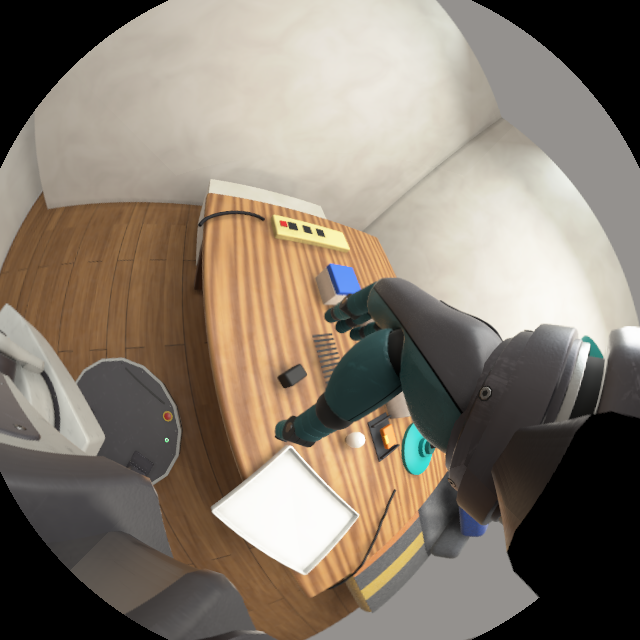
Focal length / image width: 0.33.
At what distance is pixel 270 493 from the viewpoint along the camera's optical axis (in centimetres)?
44.4

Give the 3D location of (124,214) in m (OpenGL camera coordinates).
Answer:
(-1.583, 0.854, -1.054)

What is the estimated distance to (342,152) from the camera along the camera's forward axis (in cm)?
144.7

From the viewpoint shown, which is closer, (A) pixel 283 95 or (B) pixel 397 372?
(B) pixel 397 372

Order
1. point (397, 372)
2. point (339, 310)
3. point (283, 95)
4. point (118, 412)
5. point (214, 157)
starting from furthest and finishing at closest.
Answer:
point (214, 157), point (283, 95), point (118, 412), point (339, 310), point (397, 372)

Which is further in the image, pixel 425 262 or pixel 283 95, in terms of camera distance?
pixel 425 262

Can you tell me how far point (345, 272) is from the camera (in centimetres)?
85.0

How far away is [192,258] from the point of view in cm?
133.2

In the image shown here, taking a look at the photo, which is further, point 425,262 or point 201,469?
point 425,262

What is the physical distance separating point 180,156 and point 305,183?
1141mm

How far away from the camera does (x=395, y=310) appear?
9.1 cm

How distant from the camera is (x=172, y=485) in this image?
2.321ft

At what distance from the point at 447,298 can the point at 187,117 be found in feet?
8.718

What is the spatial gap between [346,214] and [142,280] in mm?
2149

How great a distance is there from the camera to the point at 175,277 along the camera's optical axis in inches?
47.50

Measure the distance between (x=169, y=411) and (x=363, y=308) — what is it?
1000 millimetres

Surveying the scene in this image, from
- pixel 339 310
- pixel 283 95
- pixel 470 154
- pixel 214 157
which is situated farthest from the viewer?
pixel 470 154

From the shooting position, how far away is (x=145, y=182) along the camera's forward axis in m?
1.042

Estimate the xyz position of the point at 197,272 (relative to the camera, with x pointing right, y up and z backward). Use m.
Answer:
(-0.733, 0.284, -1.112)

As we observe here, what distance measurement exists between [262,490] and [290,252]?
2.867 feet

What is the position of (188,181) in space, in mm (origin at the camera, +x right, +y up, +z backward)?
(-1074, 1131, -1252)

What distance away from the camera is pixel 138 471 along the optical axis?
0.491 metres

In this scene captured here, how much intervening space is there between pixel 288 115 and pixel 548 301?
2.499m
